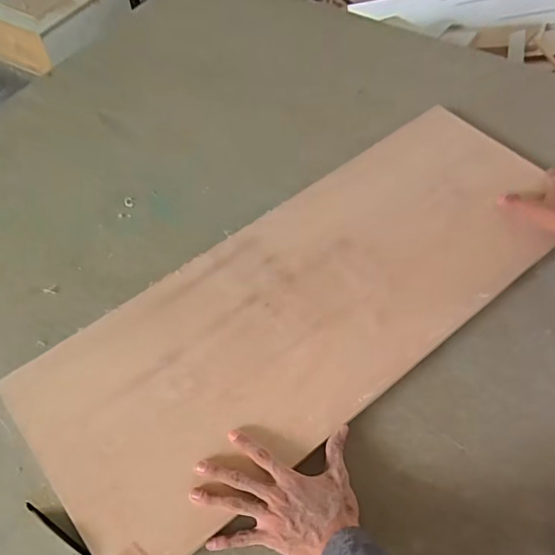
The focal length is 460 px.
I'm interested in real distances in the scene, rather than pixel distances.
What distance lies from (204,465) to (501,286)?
18.44 inches

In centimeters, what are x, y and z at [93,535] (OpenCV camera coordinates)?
(-20.1, 28.3, 45.8)

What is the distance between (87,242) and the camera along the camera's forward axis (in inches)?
28.84

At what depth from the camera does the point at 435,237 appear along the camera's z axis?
27.96 inches

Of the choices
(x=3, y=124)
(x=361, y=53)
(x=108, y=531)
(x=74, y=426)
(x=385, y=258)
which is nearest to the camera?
(x=108, y=531)

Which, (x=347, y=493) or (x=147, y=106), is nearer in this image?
(x=347, y=493)

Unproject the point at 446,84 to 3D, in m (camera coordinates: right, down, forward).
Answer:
(0.326, -0.360, 0.962)

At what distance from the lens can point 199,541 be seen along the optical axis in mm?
464

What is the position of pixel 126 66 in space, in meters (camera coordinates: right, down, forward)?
(-0.317, -0.427, 1.040)

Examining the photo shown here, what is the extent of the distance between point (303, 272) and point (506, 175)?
379mm

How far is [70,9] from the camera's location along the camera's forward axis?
2.307m

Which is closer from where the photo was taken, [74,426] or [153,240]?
[74,426]

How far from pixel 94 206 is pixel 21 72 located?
2066 mm

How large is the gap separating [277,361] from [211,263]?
0.185 metres

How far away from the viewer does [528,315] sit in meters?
0.636

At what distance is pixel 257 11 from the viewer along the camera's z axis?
1132 mm

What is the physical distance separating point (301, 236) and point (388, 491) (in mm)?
380

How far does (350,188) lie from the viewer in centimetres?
75.3

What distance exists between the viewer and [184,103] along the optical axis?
0.934 meters

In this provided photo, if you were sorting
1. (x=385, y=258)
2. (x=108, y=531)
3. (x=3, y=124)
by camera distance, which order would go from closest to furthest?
(x=108, y=531) → (x=385, y=258) → (x=3, y=124)

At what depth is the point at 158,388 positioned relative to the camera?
1.860ft

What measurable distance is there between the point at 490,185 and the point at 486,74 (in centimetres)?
34.4

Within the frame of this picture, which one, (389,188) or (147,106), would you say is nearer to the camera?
(389,188)
